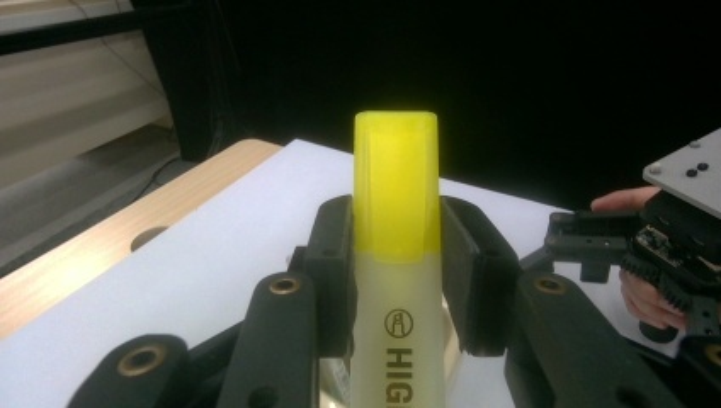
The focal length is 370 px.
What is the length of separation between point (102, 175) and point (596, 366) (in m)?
1.973

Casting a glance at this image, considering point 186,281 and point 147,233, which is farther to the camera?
point 147,233

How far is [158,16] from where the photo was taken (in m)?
1.082

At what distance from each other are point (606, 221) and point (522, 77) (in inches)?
20.62

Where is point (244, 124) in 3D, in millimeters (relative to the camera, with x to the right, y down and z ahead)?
(-454, -309, 1435)

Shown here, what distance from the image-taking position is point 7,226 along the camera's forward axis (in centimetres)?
134.4

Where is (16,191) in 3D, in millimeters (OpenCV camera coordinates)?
(-1418, -53, 1507)

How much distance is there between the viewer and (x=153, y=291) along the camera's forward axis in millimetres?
327

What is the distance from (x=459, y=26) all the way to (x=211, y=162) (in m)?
0.526

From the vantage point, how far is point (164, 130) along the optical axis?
78.18 inches

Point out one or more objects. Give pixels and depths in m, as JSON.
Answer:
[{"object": "highlighter", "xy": [395, 247], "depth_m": 0.088}]

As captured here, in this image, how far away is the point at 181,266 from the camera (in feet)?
1.157

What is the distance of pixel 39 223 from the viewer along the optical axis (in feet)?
4.470

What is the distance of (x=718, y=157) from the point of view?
0.196m

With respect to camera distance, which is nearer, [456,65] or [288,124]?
[456,65]

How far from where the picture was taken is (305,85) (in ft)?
3.561

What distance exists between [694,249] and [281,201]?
367mm

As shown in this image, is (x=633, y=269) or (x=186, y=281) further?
(x=186, y=281)
